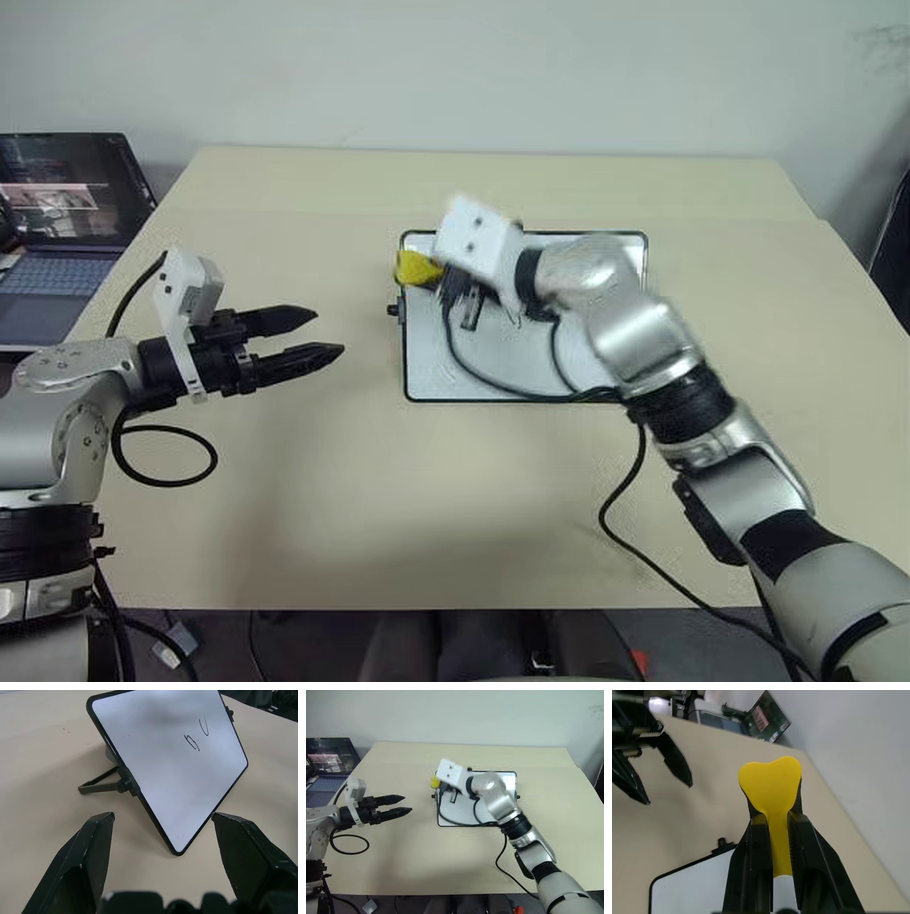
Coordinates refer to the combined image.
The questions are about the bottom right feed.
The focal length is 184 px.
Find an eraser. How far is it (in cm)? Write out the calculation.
Pixel: (770, 783)
Edges: (767, 762), (787, 875)
Apparent span = √((787 - 767)² + (875 - 762)²) = 115 px
Actual span ≈ 6.0 cm
Depth = focal length · actual span / apparent span = 184 · 6.0 / 115 = 9.6 cm
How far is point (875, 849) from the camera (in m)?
0.52
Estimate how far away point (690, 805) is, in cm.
31.8
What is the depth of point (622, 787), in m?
0.16
